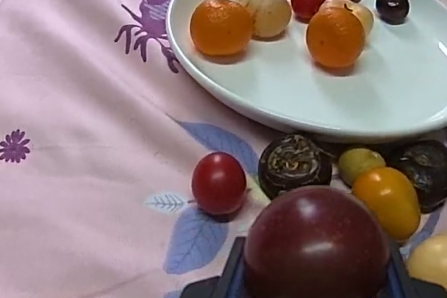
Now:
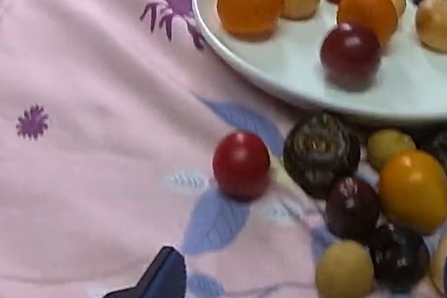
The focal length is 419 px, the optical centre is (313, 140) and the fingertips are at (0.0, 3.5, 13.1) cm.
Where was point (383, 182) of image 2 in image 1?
[354, 198]
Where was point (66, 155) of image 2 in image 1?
[48, 179]
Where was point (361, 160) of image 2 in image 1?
[333, 177]
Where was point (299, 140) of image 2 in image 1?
[273, 160]
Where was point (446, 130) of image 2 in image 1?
[414, 145]
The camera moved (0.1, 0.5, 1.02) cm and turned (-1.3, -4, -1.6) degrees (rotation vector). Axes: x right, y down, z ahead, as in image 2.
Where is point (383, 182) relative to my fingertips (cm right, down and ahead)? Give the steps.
In image 1: (354, 198)
Lens distortion: small
Without the rotation = (354, 198) rotated by (1.3, 4, 1.6) degrees = (382, 190)
Disparity in y = 190 - 182 = 8 px, too small to triangulate
Depth: about 20.9 cm
Right of the camera = (x - centre x) * depth / focal length = (383 - 313) * 20.9 / 419 = 3.5 cm
Down from the camera = (y - centre y) * depth / focal length = (182 - 140) * 20.9 / 419 = 2.1 cm
Offset = (right, down, depth) - fingertips = (3.5, 2.1, 20.9) - (0.0, 3.5, 13.1) = (3.5, -1.4, 7.8) cm
Between the fingers? no
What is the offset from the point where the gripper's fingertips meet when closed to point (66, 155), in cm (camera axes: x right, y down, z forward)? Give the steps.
In image 1: (48, 179)
Lens distortion: too large to triangulate
Depth: about 21.5 cm
Right of the camera: about -14.5 cm
Down from the camera: about 0.9 cm
Offset = (right, down, depth) - fingertips = (-14.5, 0.9, 21.5) - (0.0, 3.5, 13.1) = (-14.5, -2.6, 8.4) cm
Between the fingers? no
